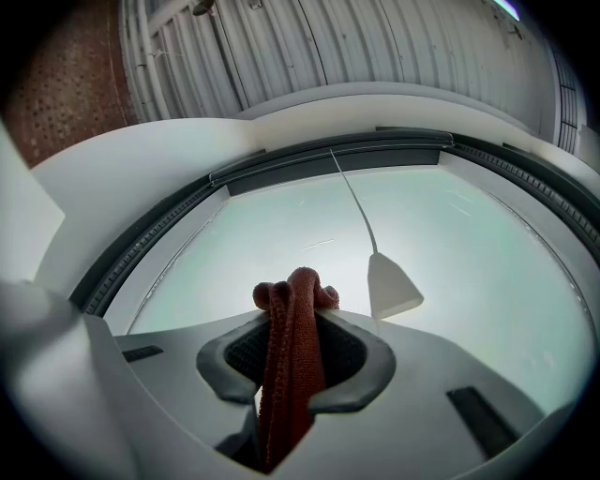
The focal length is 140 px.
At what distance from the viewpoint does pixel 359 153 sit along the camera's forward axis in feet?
1.176

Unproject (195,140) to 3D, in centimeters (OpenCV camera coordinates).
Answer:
(-41.2, -38.8, 42.8)

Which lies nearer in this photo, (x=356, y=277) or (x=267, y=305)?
(x=267, y=305)

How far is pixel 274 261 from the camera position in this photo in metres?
0.193

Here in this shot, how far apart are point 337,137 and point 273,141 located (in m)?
0.857

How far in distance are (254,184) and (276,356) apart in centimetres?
48.7

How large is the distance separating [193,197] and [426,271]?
520 mm

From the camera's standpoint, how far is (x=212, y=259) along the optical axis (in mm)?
232

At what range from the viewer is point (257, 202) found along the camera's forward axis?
0.395 meters

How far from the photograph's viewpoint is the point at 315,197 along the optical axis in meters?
0.321

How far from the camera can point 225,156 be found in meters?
0.625

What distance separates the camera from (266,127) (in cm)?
92.7

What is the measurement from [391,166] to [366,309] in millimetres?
447

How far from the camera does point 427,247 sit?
0.464ft

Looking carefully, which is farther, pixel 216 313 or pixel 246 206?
pixel 246 206

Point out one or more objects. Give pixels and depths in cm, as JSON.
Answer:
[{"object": "dark red cloth", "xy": [292, 337], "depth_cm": 7.3}]

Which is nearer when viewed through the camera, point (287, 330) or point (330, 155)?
point (287, 330)

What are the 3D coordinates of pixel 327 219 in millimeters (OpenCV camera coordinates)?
(51, -29, 239)
